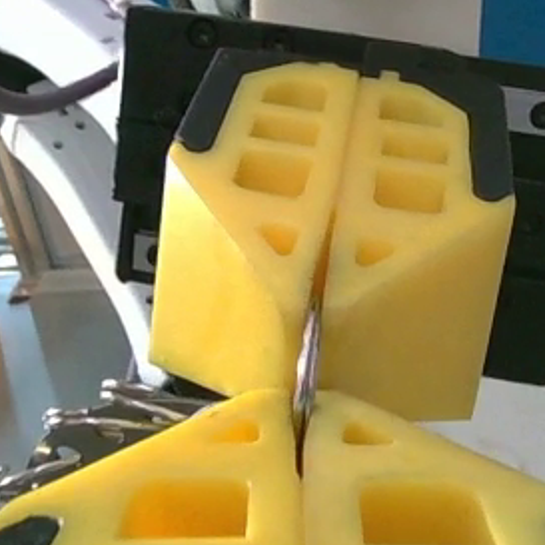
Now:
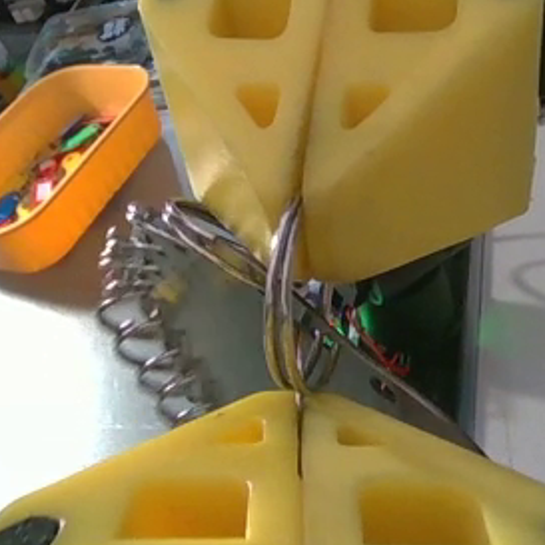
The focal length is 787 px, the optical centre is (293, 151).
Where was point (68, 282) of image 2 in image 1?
out of view
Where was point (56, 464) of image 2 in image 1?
out of view
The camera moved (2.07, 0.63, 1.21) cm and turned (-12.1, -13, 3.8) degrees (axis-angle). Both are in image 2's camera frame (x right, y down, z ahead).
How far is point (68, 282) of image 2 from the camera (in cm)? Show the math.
Same point in image 1: out of view, so can't triangulate
Estimated depth ≈ 68.4 cm
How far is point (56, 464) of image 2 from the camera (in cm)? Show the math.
Same point in image 1: out of view, so can't triangulate
Estimated depth ≈ 53.7 cm
